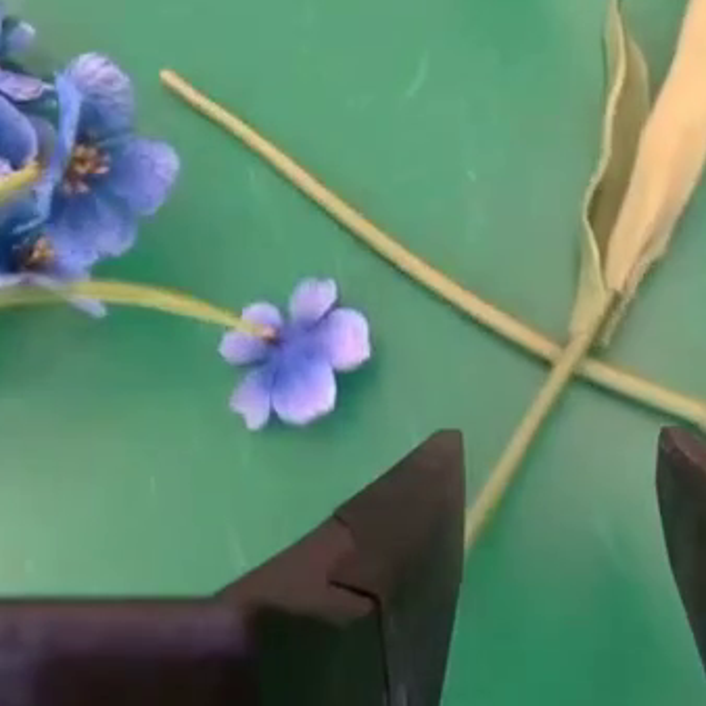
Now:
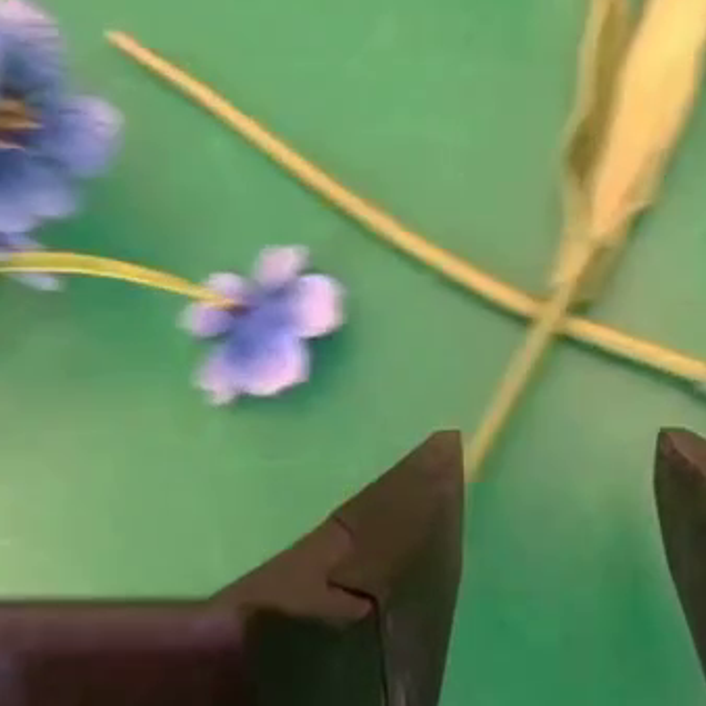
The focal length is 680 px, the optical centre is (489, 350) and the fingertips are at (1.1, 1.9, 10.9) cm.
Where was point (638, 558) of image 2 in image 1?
[642, 577]
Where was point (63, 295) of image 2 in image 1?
[108, 323]
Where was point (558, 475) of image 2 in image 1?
[569, 506]
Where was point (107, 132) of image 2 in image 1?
[166, 174]
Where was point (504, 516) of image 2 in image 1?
[515, 540]
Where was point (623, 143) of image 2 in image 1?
[639, 198]
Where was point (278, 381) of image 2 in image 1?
[308, 408]
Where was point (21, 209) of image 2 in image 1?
[87, 243]
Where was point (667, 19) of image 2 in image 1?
[685, 84]
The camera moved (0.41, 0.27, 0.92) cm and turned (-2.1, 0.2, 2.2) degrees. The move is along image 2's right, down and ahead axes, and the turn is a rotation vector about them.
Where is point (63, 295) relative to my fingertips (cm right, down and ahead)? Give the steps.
In image 1: (108, 323)
Lens distortion: small
Without the rotation = (108, 323) rotated by (2.1, -0.2, -2.2) degrees = (103, 313)
Parallax in x = 103 − 63 = 40 px
Pixels from centre = 103 − 489 = -386 px
Depth = (focal length × move right − pixels from centre × move ahead) ÷ parallax = (680 × 0.41 − (-386) × 0.92) ÷ 40 = (278.8 − (-355.12)) ÷ 40 = 633.92 ÷ 40 = 15.8 cm
Right of the camera = (x − centre x) × depth ÷ focal length = (63 − 489) × 15.8 ÷ 680 = -9.9 cm
Down from the camera = (y − centre y) × depth ÷ focal length = (295 − 350) × 15.8 ÷ 680 = -1.3 cm
From the fingertips = (right, down, depth) − fingertips = (-9.9, -1.3, 15.8) − (1.1, 1.9, 10.9) = (-11.0, -3.2, 4.9) cm
Between the fingers? no
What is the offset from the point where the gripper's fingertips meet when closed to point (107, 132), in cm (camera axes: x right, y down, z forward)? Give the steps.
In image 1: (166, 174)
Lens distortion: small
Without the rotation = (166, 174) rotated by (2.1, -0.2, -2.2) degrees = (153, 160)
Parallax in x = 153 − 107 = 46 px
Pixels from centre = 153 − 489 = -336 px
Depth = (focal length × move right − pixels from centre × move ahead) ÷ parallax = (680 × 0.41 − (-336) × 0.92) ÷ 46 = (278.8 − (-309.12)) ÷ 46 = 587.92 ÷ 46 = 12.8 cm
Right of the camera = (x − centre x) × depth ÷ focal length = (107 − 489) × 12.8 ÷ 680 = -7.2 cm
Down from the camera = (y − centre y) × depth ÷ focal length = (132 − 350) × 12.8 ÷ 680 = -4.1 cm
From the fingertips = (right, down, depth) − fingertips = (-7.2, -4.1, 12.8) − (1.1, 1.9, 10.9) = (-8.3, -6.0, 1.9) cm
Between the fingers? no
